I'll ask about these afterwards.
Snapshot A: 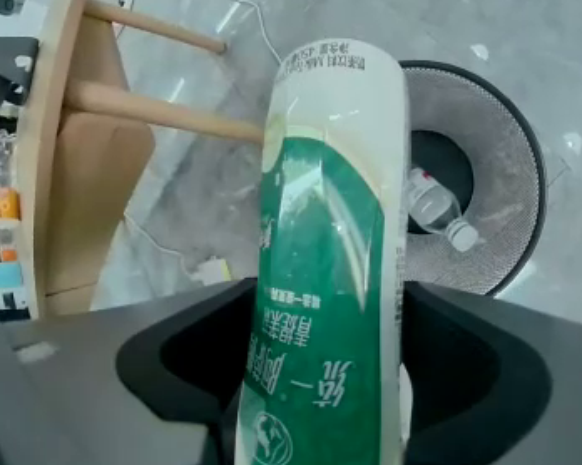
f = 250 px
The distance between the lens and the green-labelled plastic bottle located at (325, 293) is 7.1 cm.
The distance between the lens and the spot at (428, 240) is 43.9 cm.
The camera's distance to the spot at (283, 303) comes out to 7.5 cm.
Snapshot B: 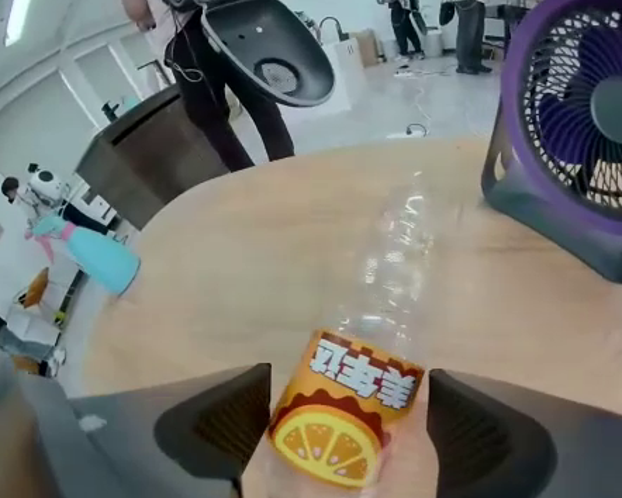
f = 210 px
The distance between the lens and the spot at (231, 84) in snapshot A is 61.1 cm.
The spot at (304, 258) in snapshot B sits 20.5 cm from the camera.
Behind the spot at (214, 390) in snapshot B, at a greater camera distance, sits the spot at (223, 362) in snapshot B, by 11.1 cm.
